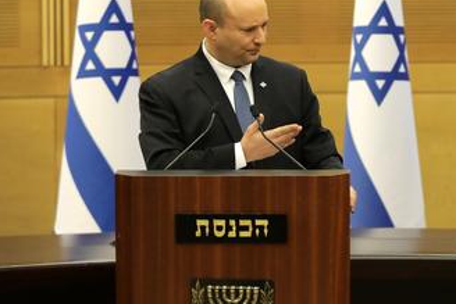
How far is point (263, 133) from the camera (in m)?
6.03
